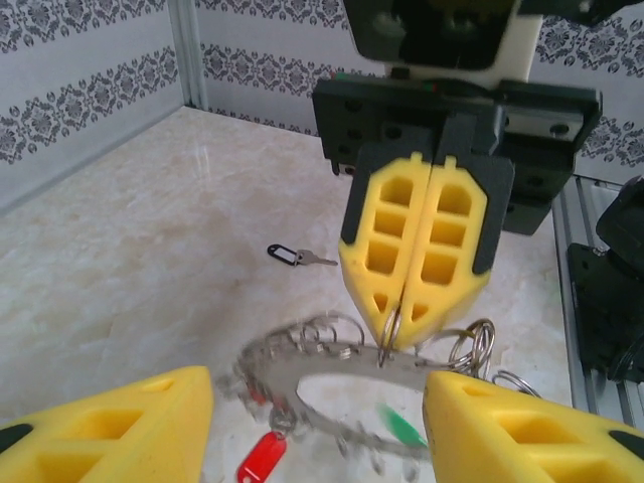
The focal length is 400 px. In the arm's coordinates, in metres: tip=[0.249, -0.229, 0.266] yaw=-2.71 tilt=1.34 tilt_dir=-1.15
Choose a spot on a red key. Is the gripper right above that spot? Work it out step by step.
Red key: at (264, 458)
Where the gripper would land: below the picture
Error right in the picture ≈ -0.031 m
Error up in the picture ≈ 0.083 m
Picture right, in the arm's axes = (cos(yaw), sin(yaw)) = (cos(-2.71), sin(-2.71)) = (-0.908, -0.418)
Picture up, in the arm's axes = (-sin(yaw), cos(yaw)) = (0.418, -0.908)
Move = error right * picture right + error up * picture up = -0.031 * (-0.908, -0.418) + 0.083 * (0.418, -0.908) = (0.063, -0.062) m
Target = tip + move = (0.249, -0.229) + (0.063, -0.062) = (0.312, -0.291) m
Distance to move = sqrt(0.063^2 + (-0.062)^2) = 0.088 m
Lined up (within 0.02 m)? 0.088 >= 0.02, so no
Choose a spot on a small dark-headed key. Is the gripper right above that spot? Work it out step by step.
Small dark-headed key: at (302, 257)
Where the gripper would land: below the picture
Error right in the picture ≈ -0.009 m
Error up in the picture ≈ 0.320 m
Picture right, in the arm's axes = (cos(yaw), sin(yaw)) = (cos(-2.71), sin(-2.71)) = (-0.908, -0.418)
Picture up, in the arm's axes = (-sin(yaw), cos(yaw)) = (0.418, -0.908)
Move = error right * picture right + error up * picture up = -0.009 * (-0.908, -0.418) + 0.320 * (0.418, -0.908) = (0.142, -0.287) m
Target = tip + move = (0.249, -0.229) + (0.142, -0.287) = (0.391, -0.516) m
Distance to move = sqrt(0.142^2 + (-0.287)^2) = 0.320 m
Lined up (within 0.02 m)? 0.320 >= 0.02, so no
